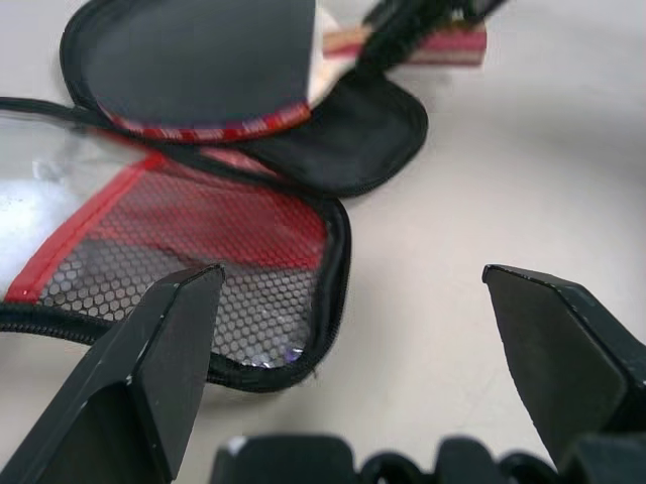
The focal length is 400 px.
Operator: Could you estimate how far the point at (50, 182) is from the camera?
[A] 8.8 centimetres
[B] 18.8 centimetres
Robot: B
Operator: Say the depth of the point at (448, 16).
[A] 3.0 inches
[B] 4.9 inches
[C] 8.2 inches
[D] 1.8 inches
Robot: C
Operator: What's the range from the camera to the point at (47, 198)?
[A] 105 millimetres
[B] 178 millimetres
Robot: B
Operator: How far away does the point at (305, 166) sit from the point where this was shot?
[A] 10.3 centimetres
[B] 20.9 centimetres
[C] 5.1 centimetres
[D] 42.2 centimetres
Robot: B
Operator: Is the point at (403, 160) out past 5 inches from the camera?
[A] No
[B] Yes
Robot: B
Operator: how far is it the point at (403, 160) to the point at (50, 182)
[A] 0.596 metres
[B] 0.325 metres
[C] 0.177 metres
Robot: C
